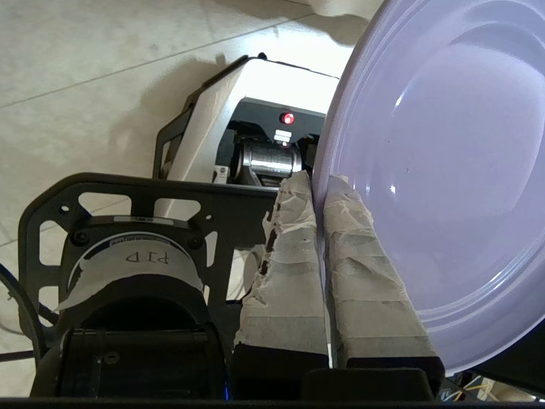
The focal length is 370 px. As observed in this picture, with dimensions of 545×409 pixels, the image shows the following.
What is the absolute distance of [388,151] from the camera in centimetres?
16.2

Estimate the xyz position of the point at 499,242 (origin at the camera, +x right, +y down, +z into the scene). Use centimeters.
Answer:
(12.9, 2.2, 20.4)

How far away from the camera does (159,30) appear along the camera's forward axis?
0.976 metres

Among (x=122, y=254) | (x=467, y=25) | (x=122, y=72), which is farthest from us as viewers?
(x=122, y=72)

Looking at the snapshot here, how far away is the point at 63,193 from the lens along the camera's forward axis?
25.3 centimetres

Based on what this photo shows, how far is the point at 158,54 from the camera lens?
0.996 meters

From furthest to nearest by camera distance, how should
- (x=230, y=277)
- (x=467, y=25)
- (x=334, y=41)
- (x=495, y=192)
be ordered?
(x=334, y=41), (x=230, y=277), (x=495, y=192), (x=467, y=25)

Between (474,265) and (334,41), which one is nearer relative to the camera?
(474,265)

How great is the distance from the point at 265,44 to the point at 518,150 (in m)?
0.989

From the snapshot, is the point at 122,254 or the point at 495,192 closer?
the point at 495,192

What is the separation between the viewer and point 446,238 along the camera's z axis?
0.636 feet

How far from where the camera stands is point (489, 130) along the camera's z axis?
17.7cm

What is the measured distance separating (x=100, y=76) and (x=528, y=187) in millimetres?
1024

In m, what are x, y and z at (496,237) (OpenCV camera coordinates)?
(0.126, 0.019, 0.203)

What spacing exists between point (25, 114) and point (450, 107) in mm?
1073

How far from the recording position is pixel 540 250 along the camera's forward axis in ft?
0.677

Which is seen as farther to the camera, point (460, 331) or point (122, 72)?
point (122, 72)

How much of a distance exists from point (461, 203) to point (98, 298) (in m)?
0.195

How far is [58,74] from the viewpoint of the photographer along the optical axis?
943 millimetres

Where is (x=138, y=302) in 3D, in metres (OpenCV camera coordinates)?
(-0.072, 0.053, 0.201)

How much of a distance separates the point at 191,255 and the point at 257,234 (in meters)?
0.060

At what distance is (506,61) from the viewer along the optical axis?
0.164m

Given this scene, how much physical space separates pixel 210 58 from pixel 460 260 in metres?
0.983
